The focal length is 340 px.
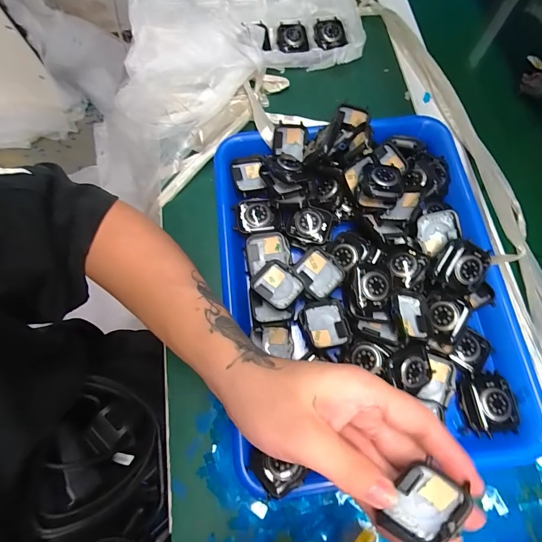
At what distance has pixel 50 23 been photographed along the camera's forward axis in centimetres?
110.6

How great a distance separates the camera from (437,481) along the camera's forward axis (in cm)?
18.1

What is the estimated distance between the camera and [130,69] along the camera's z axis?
0.416 metres

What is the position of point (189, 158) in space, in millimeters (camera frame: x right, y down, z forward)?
(-87, -123, 375)

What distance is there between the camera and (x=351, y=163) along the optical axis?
1.040ft

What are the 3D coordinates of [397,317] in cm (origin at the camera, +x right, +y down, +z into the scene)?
(10.6, 3.9, 27.8)

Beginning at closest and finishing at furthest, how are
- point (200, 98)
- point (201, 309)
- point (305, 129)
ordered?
point (201, 309), point (305, 129), point (200, 98)

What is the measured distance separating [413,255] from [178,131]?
0.278 meters

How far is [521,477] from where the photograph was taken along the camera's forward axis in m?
0.268

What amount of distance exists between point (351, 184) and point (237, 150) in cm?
12.3

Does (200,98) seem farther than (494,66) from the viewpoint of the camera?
No

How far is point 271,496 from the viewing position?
0.246 metres

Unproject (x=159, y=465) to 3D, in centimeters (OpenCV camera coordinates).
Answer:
(-11.3, 20.0, 36.0)

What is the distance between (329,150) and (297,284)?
0.131m

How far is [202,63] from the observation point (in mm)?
394

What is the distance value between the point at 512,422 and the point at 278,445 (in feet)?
0.679

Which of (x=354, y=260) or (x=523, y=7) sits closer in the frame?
(x=354, y=260)

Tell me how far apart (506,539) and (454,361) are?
0.447 feet

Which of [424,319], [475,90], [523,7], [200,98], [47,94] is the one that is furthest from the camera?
[47,94]

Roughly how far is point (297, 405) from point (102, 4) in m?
1.721

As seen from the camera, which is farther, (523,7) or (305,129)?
(523,7)

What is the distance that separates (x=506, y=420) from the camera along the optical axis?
0.263 m

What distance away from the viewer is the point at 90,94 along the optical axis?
4.245ft
